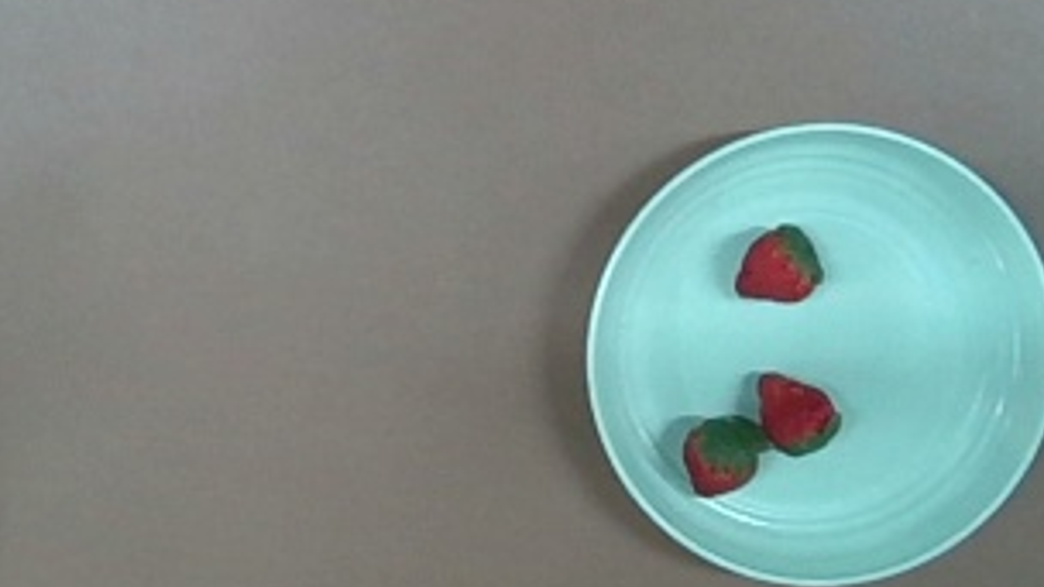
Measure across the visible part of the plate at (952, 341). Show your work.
Actual size ≈ 19.8 cm
Edge pixels: (803, 125), (845, 586)
Apparent size = √((845 - 803)² + (586 - 125)²) = 463 px
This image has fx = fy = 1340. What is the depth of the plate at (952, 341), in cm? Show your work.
Distance = focal length × actual size / apparent size = 1340 × 19.8 / 463 = 57.3 cm
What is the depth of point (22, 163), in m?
0.592
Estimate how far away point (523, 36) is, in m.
0.581
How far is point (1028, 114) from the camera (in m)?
0.575
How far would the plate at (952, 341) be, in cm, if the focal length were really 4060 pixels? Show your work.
Distance = focal length × actual size / apparent size = 4060 × 19.8 / 463 = 173.6 cm
